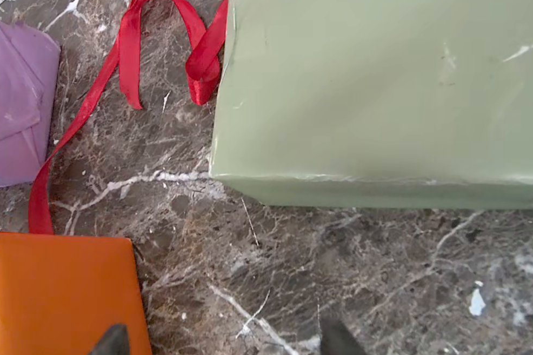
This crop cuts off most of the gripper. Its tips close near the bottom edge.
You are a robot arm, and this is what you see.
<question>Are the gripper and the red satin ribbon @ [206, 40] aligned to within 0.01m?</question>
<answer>Nope</answer>
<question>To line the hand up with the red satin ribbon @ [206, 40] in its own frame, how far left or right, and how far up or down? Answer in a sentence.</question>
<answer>In the tool frame, pointing the fingers straight at the red satin ribbon @ [206, 40] calls for a shift of 0.016m left and 0.021m up.</answer>
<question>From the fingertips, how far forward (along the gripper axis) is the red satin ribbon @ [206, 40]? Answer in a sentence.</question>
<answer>The approach depth from the fingertips to the red satin ribbon @ [206, 40] is about 0.226m.</answer>
